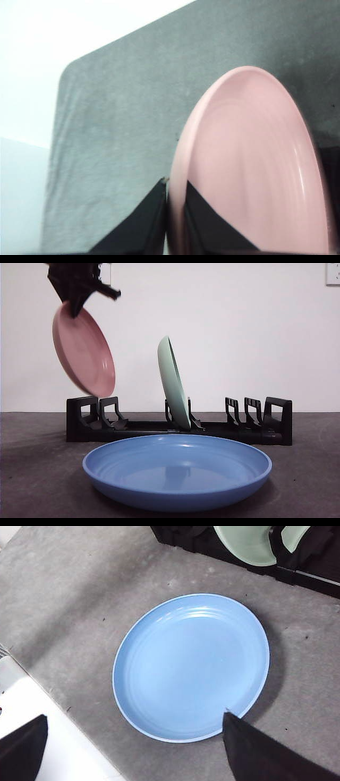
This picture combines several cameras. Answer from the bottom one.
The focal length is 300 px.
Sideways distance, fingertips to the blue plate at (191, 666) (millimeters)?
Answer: Should be 71 mm right.
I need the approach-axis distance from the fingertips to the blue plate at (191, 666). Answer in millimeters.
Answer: The blue plate at (191, 666) is 245 mm ahead.
